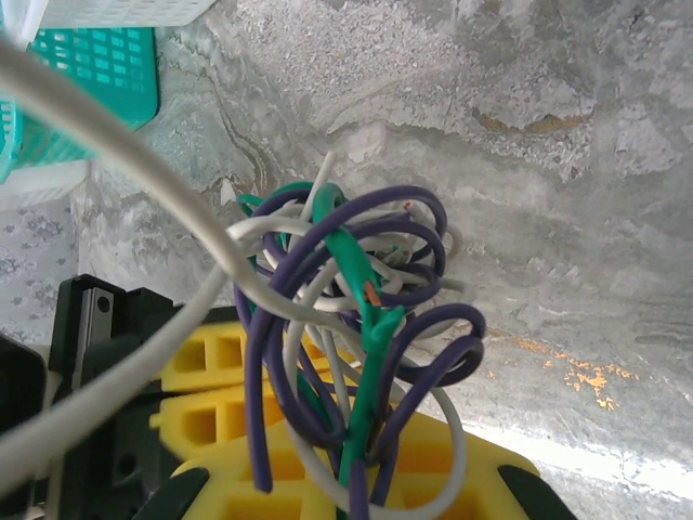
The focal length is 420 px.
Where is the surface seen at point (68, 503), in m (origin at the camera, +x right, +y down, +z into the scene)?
(-0.080, 0.070, 0.121)

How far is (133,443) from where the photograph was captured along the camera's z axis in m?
0.126

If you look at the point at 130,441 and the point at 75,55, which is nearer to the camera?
the point at 130,441

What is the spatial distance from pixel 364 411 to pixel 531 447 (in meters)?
0.107

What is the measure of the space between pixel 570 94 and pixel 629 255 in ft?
0.167

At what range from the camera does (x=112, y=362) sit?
0.435 feet

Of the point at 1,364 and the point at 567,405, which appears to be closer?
the point at 1,364

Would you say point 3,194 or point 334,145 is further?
point 3,194

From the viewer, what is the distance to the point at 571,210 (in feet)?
0.425

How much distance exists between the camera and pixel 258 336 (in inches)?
2.59

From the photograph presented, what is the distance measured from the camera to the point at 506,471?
6.1 centimetres

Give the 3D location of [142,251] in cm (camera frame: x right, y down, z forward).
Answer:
(-21.0, -0.9, 42.9)

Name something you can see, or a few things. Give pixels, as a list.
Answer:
- cables (347, 270)

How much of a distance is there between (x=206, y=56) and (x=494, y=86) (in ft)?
0.747

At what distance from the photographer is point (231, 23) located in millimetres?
266

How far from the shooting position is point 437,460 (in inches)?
2.81

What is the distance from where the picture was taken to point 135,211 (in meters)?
0.436

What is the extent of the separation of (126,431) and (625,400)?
0.150 m
